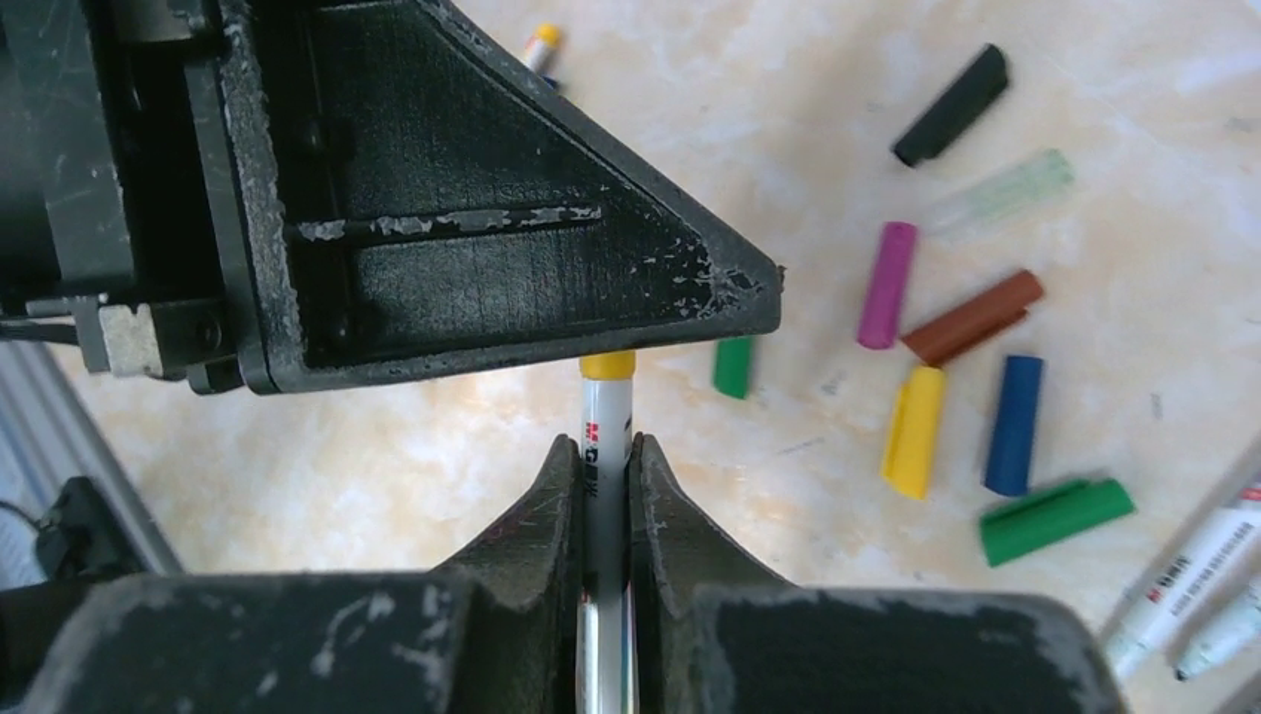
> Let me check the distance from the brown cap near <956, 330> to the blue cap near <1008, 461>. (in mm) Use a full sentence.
From the brown cap near <956, 330> to the blue cap near <1008, 461> it is 42 mm.
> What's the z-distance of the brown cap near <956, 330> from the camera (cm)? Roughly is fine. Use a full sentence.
The brown cap near <956, 330> is at a depth of 20 cm.
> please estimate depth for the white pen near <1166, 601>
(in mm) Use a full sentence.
The z-distance from the camera to the white pen near <1166, 601> is 174 mm.
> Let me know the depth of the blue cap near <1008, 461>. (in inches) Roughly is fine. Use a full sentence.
The blue cap near <1008, 461> sits 7 in from the camera.
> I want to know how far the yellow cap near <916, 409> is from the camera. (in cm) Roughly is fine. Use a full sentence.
Along the camera's viewing axis, the yellow cap near <916, 409> is 20 cm out.
